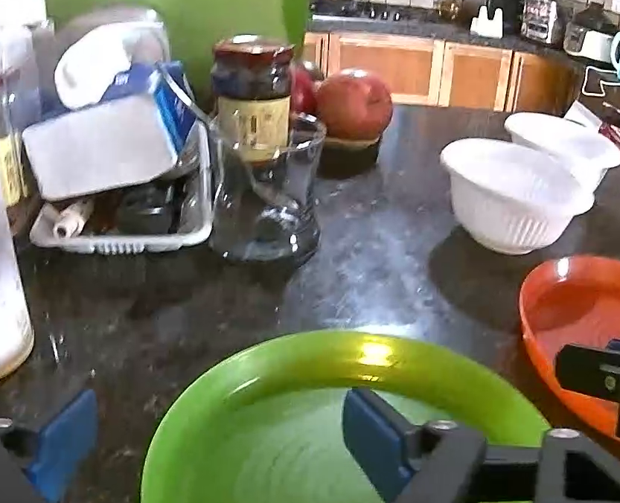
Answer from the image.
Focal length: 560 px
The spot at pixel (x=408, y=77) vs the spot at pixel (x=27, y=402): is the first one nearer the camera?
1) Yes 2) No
2)
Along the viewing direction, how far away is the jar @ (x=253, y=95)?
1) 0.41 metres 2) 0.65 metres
1)
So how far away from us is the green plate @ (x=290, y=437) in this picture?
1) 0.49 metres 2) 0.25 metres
2)
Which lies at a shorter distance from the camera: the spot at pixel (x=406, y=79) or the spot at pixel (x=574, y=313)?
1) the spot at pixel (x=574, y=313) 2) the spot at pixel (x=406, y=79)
1)
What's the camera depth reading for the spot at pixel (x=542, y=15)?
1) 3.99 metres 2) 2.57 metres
2)
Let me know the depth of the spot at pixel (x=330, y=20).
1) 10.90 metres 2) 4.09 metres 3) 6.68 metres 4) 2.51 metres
4)
